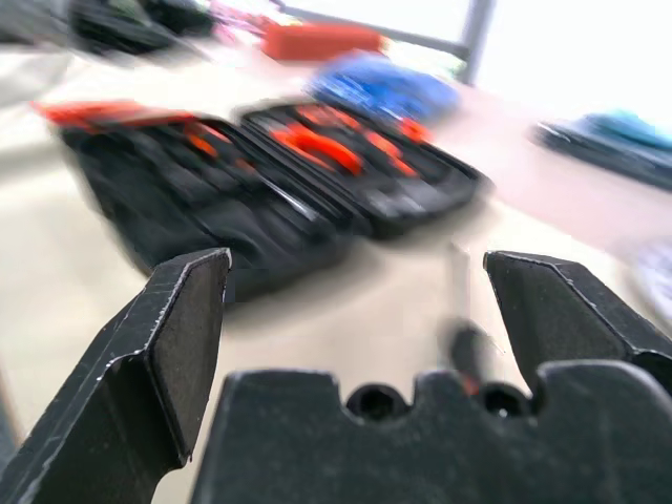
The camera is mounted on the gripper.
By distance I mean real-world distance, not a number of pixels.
The straight-line distance between the point at (520, 260) and the point at (18, 123) is 47 centimetres.
Along the depth axis, the point at (387, 82) lies beyond the point at (580, 336) by 48 centimetres.
The point at (518, 232) lies at roughly 35 centimetres from the camera.
The point at (424, 479) is at a depth of 4 centimetres.
